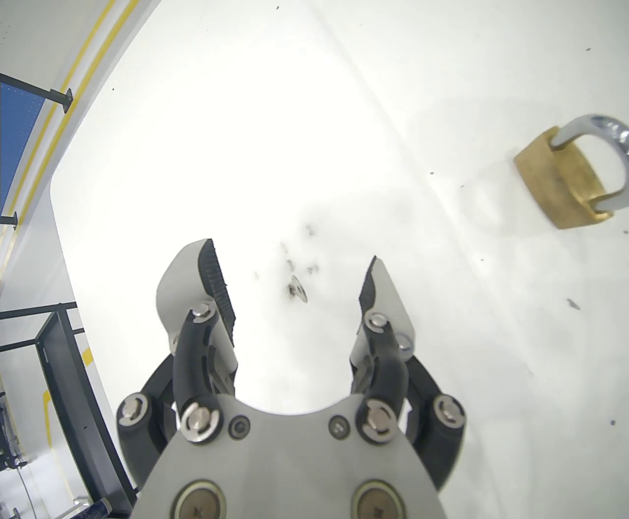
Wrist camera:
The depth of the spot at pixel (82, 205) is 32 centimetres.
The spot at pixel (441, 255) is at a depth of 14 centimetres.
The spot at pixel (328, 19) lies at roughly 16 centimetres from the camera.
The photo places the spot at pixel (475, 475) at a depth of 13 centimetres.
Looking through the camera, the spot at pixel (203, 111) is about 22 centimetres away.
